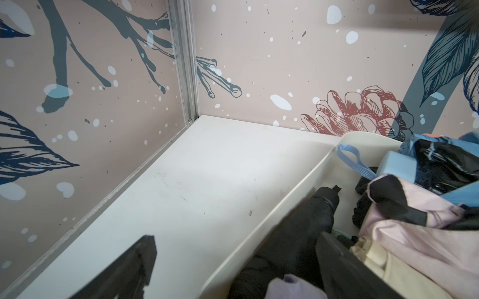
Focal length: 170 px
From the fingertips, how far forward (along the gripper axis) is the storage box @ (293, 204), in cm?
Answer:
Roughly 7.4 centimetres.
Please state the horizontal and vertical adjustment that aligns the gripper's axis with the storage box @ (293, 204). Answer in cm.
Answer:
Right: 6.1 centimetres, down: 4.7 centimetres.
